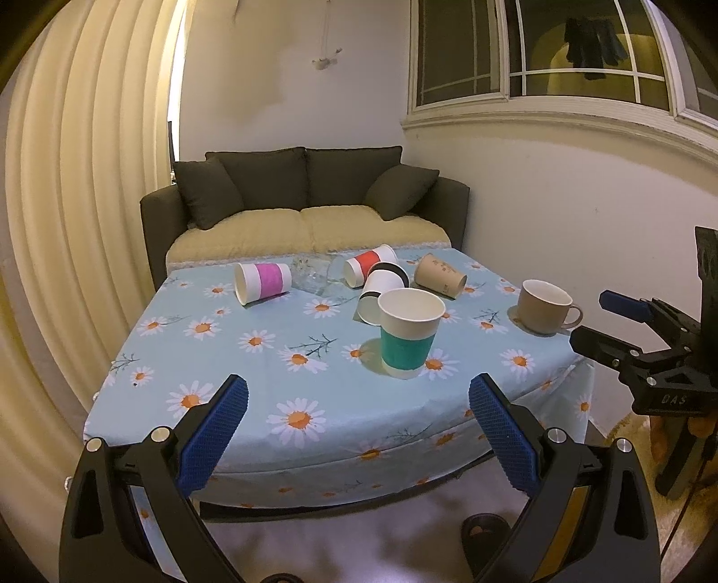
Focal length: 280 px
<question>Not the length, the width: how wide is the teal-banded paper cup? [inches] Number only.</question>
<answer>2.4</answer>
<question>What is the longest dimension of the teal-banded paper cup? [inches] Number only.</question>
<answer>4.2</answer>
<question>How far from the teal-banded paper cup seen at (412, 312) is the beige ceramic mug seen at (544, 304)? [inches] Number only.</question>
<answer>9.9</answer>
<question>Estimate the distance between the camera and the teal-banded paper cup. [inches] Number only.</question>
<answer>11.7</answer>
